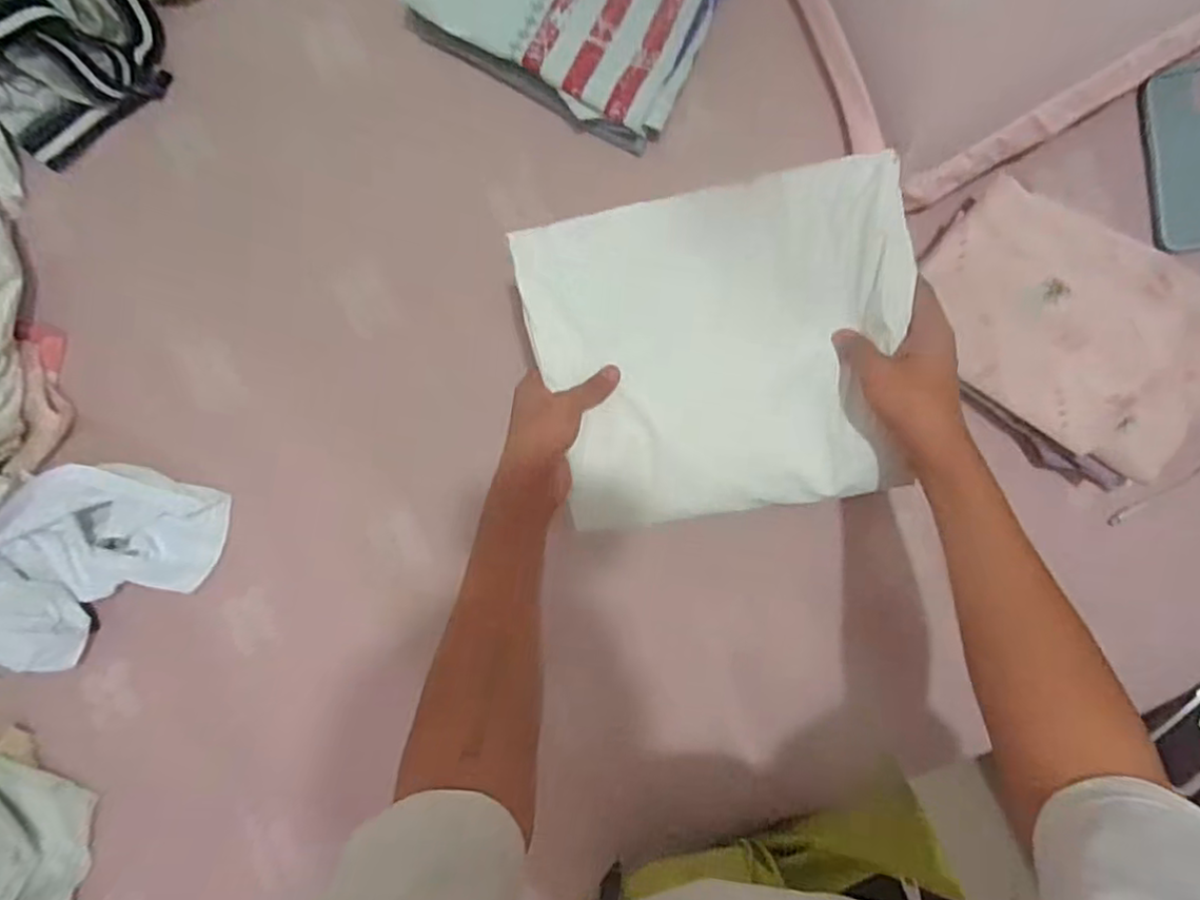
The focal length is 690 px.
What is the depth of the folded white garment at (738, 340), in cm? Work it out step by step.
Endpoints: (531, 356), (918, 272)
Physical size ≈ 30.1 cm
Apparent size = sqrt((918 - 531)^2 + (356 - 272)^2) = 396 px
Depth = focal length * physical size / apparent size = 690 * 30.1 / 396 = 52.4 cm
